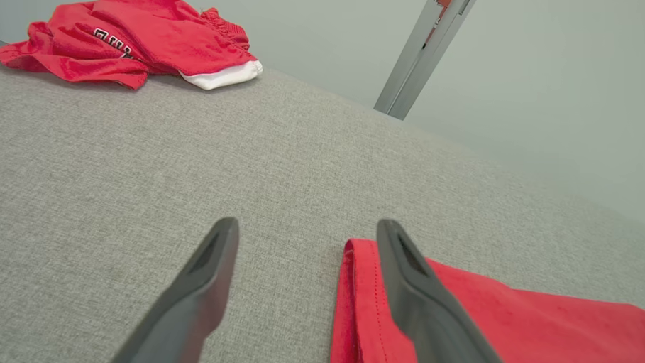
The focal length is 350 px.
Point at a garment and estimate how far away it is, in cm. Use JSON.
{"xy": [131, 35], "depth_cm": 29.5}
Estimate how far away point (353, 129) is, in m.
0.36
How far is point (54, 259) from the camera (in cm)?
17.2
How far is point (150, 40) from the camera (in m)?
0.30
